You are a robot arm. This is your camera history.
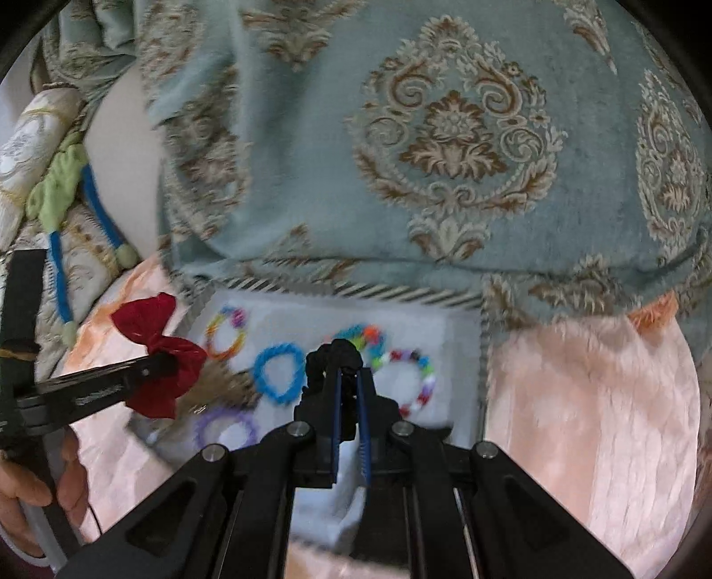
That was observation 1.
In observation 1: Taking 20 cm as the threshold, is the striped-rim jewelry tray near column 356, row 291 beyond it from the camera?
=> Yes.
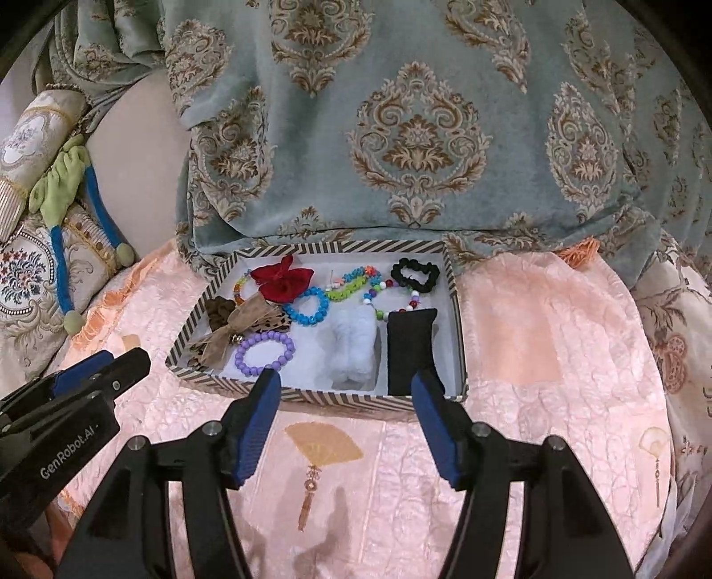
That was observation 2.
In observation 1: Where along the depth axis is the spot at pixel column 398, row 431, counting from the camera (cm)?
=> 7.6 cm.
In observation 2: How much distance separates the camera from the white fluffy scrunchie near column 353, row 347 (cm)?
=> Somewhere near 25.1 cm.
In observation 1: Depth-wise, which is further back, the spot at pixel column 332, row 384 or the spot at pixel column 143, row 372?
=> The spot at pixel column 143, row 372, I'd say.
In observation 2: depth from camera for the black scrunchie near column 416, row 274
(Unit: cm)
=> Looks like 35.7 cm.
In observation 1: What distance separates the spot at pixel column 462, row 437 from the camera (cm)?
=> Roughly 17.5 cm.
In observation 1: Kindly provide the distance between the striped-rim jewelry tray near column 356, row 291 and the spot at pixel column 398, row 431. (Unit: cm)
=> Straight line: 20.0 cm.
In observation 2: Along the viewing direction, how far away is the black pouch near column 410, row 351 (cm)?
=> I'd say 24.6 cm.
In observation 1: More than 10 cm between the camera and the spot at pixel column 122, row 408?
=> Yes.
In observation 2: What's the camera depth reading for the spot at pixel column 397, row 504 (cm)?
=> Maybe 17.1 cm.
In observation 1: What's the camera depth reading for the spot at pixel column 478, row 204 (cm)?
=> Close to 22.1 cm.
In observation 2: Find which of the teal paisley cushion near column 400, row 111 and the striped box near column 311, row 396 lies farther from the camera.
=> It would be the teal paisley cushion.
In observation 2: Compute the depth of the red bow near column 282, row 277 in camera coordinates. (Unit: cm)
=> Roughly 36.9 cm.
